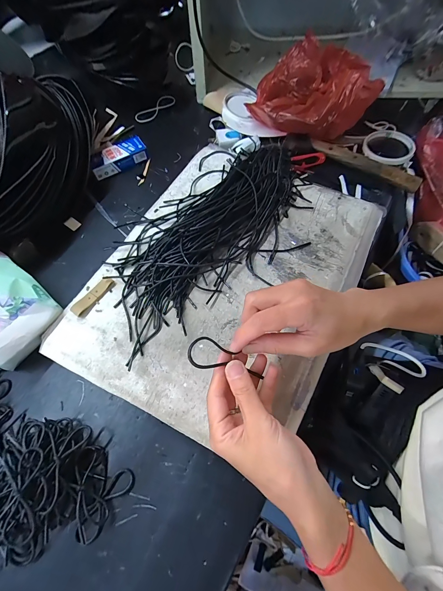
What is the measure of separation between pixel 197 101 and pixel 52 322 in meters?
0.536

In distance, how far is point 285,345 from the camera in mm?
234

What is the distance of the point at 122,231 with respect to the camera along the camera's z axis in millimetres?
419

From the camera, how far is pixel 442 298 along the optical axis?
0.879 feet

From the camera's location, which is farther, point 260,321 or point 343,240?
point 343,240

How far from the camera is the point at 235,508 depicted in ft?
0.857

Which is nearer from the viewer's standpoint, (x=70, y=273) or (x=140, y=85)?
(x=70, y=273)

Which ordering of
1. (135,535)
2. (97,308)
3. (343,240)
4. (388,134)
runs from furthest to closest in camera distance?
(388,134), (343,240), (97,308), (135,535)

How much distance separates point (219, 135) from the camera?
49.4 cm

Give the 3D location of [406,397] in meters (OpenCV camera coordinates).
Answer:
(0.227, 0.125, 0.325)

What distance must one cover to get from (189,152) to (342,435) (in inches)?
20.48

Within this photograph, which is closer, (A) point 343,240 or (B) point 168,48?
(A) point 343,240

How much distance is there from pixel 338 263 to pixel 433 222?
0.400m

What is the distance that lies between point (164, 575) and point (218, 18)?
102.9 centimetres

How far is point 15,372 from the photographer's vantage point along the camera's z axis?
0.332 m

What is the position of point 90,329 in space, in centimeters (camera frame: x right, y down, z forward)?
(-15.9, 4.1, 32.2)

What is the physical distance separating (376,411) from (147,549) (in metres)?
0.300

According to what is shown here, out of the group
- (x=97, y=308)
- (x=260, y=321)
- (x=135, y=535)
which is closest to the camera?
(x=260, y=321)

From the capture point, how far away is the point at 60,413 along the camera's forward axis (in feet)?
1.009

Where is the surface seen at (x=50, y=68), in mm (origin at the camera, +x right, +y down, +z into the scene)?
(-327, -434, 507)

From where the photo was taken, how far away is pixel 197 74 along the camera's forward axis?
1.751 ft

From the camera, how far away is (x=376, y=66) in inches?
22.32

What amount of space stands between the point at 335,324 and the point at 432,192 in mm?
557
